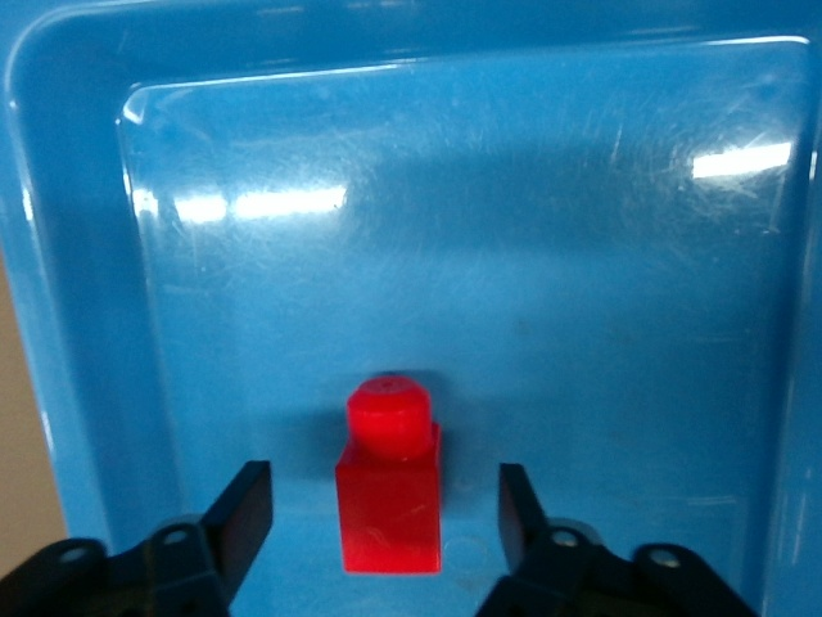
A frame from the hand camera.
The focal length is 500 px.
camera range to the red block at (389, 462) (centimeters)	14.8
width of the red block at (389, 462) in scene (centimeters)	3.0
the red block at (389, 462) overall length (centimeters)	5.9
